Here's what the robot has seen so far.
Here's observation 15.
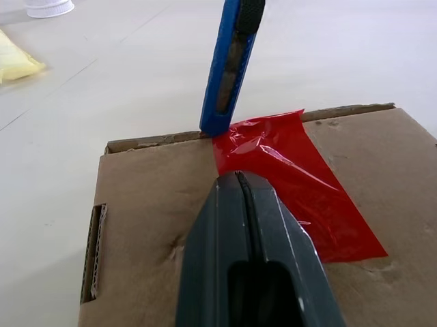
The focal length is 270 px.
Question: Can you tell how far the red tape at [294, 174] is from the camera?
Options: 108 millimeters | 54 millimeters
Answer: 108 millimeters

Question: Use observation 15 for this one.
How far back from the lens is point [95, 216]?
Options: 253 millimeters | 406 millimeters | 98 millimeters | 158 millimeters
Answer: 98 millimeters

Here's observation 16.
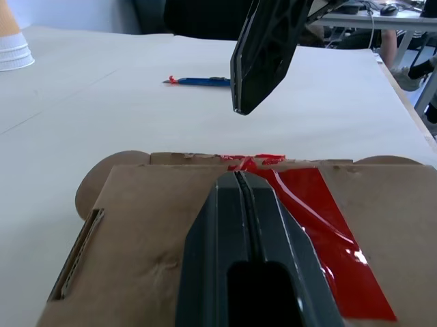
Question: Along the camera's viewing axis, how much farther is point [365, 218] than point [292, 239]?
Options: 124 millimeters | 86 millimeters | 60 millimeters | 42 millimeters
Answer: 42 millimeters

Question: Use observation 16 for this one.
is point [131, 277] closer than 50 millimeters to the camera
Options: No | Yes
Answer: No

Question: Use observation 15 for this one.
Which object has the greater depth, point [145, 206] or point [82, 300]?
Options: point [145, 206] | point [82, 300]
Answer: point [145, 206]

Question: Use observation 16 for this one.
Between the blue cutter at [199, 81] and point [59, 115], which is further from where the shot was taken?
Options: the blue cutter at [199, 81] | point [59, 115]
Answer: the blue cutter at [199, 81]

